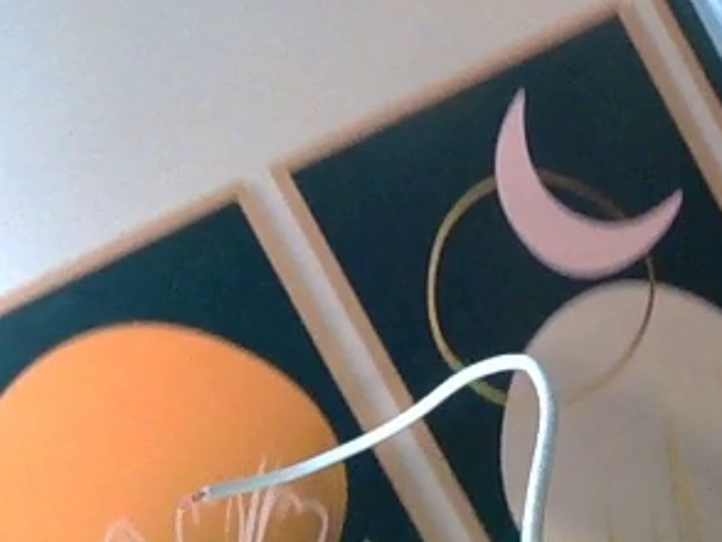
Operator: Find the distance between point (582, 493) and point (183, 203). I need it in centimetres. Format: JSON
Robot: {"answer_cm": 38.0}
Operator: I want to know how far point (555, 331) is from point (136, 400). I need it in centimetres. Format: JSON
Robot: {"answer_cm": 31.8}
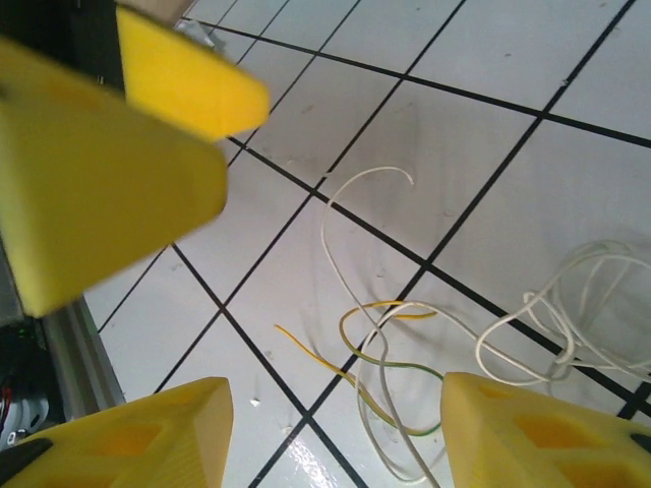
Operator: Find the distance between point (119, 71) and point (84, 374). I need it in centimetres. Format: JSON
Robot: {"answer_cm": 26.6}
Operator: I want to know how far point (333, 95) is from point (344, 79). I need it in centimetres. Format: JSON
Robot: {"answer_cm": 1.5}
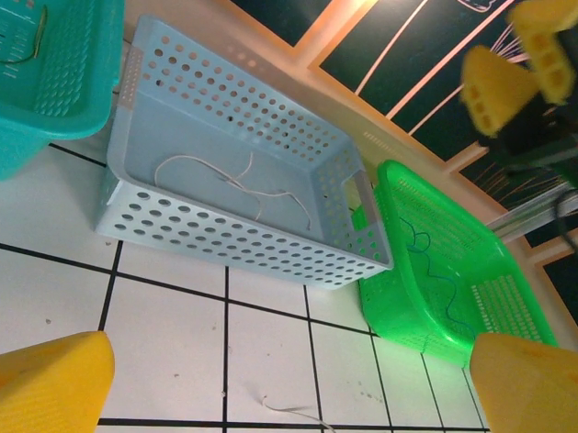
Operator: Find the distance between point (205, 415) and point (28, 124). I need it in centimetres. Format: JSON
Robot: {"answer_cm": 22.0}
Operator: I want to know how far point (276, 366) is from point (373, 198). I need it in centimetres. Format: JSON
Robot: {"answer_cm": 22.4}
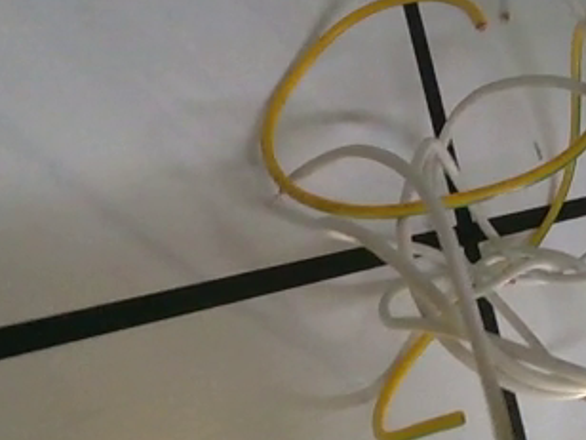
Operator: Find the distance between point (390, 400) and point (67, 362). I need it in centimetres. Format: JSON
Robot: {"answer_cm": 5.1}
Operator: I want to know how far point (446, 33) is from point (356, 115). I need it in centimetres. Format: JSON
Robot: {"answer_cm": 3.0}
